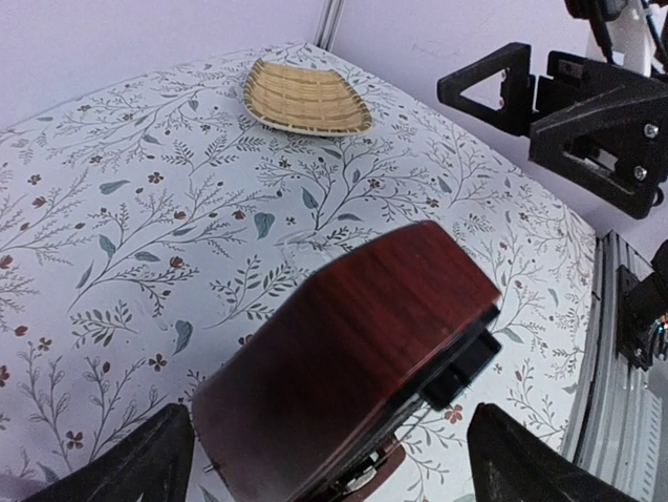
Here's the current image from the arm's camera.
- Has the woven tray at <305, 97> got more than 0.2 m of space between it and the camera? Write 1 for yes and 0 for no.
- 1
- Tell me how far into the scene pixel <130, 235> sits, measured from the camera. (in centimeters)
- It's 27.7 cm away.
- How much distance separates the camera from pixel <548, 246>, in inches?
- Roughly 17.4 in.
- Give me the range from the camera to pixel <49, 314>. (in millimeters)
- 212 mm, roughly.
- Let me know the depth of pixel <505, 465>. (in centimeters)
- The camera is 7.1 cm from pixel <505, 465>.
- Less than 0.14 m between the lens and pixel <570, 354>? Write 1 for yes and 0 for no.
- 0
